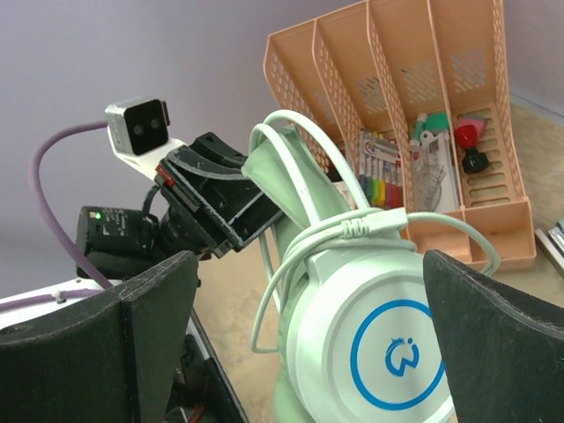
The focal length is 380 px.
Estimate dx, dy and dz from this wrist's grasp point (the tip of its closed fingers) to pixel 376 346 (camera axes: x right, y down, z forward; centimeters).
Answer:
(3.1, 4.2, 1.4)

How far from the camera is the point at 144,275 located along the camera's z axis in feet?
0.388

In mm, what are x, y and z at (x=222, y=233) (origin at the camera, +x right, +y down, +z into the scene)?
(-50, 19, 331)

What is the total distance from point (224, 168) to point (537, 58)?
54.5 cm

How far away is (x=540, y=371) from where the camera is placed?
0.069m

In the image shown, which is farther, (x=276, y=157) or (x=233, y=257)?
(x=233, y=257)

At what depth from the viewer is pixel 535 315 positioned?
7.8 centimetres

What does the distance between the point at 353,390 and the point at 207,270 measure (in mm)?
675

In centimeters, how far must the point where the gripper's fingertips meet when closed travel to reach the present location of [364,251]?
3.5

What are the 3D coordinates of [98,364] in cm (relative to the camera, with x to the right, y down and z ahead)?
(-3.9, 3.2, 8.3)

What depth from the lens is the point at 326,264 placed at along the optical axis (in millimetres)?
170

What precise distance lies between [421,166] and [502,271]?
0.728 ft

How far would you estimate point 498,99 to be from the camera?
0.610 metres

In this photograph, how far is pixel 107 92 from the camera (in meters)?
0.618

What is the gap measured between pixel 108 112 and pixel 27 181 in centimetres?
41.3

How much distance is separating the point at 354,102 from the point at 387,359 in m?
0.604

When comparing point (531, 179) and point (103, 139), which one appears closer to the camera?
point (531, 179)

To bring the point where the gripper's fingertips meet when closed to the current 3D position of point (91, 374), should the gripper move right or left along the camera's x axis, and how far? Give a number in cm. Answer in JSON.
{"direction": "left", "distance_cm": 5.0}

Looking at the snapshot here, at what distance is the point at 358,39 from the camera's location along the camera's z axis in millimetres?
586

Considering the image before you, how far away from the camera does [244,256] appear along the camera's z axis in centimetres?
78.1

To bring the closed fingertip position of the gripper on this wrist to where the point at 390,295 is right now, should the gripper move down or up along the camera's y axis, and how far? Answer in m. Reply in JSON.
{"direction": "down", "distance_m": 0.020}

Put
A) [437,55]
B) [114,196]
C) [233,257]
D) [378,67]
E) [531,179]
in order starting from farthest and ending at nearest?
[233,257]
[114,196]
[531,179]
[378,67]
[437,55]

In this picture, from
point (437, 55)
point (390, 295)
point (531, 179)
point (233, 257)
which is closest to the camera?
point (390, 295)

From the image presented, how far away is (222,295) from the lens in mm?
760

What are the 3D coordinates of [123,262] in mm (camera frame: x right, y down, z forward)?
(-145, 47, 363)

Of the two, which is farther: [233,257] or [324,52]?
[233,257]

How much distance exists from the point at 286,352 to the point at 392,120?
47.1 centimetres
